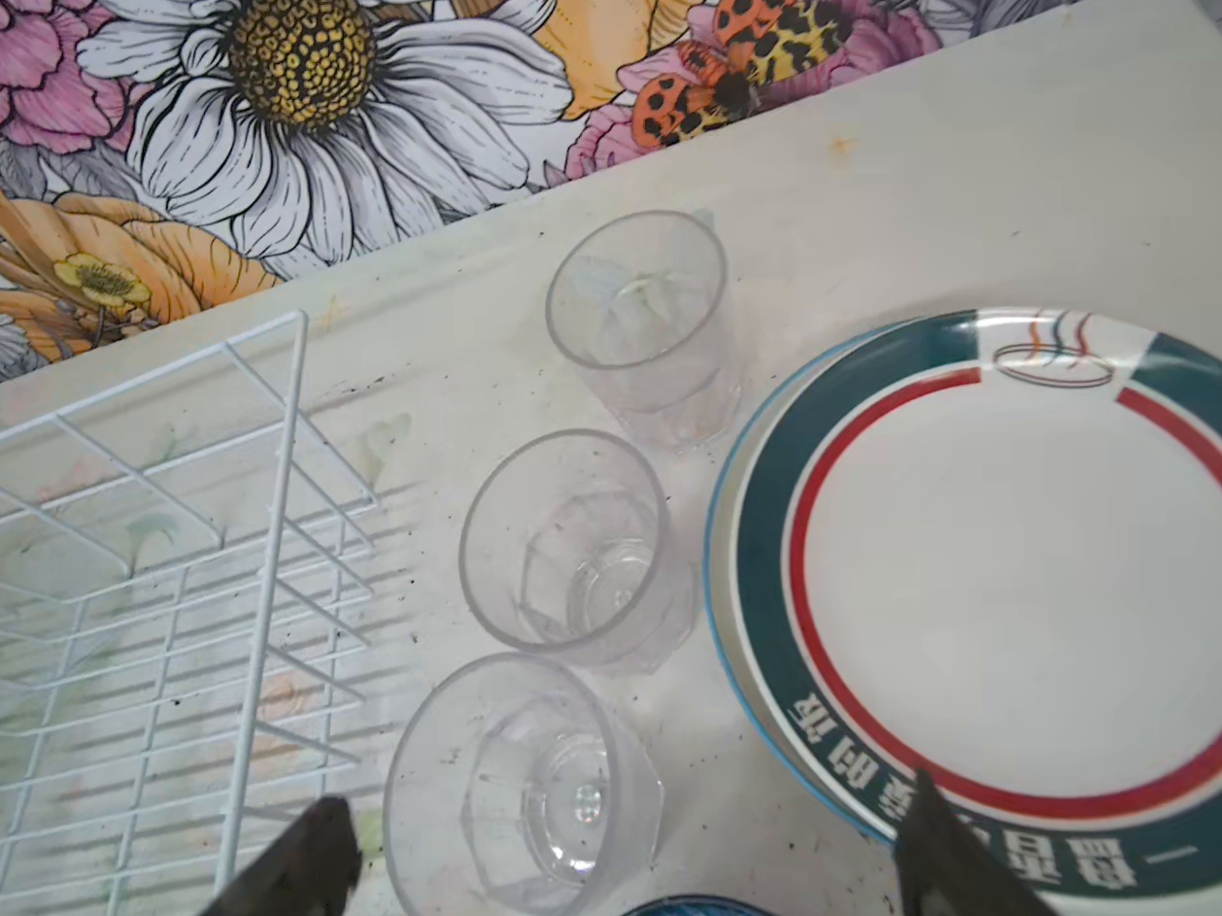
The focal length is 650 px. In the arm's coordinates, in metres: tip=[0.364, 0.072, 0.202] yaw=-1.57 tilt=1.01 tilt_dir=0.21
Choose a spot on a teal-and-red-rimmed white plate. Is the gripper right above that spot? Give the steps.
Teal-and-red-rimmed white plate: pixel (1052, 585)
Going straight down, the gripper lands at: (775, 840)
Offset right in the image ≈ 0.113 m
Offset up in the image ≈ 0.076 m
Image right, in the arm's axes = (cos(yaw), sin(yaw)) = (cos(-1.57), sin(-1.57)) = (0.001, -1.000)
Image up, in the arm's axes = (-sin(yaw), cos(yaw)) = (1.000, 0.001)
Move = offset right * image right + offset up * image up = 0.113 * (0.001, -1.000) + 0.076 * (1.000, 0.001) = (0.076, -0.113) m
Goal = tip + move = (0.364, 0.072) + (0.076, -0.113) = (0.440, -0.041) m
Length of the move = sqrt(0.076^2 + (-0.113)^2) = 0.136 m
Lined up (within 0.02 m)? 0.136 >= 0.02, so no
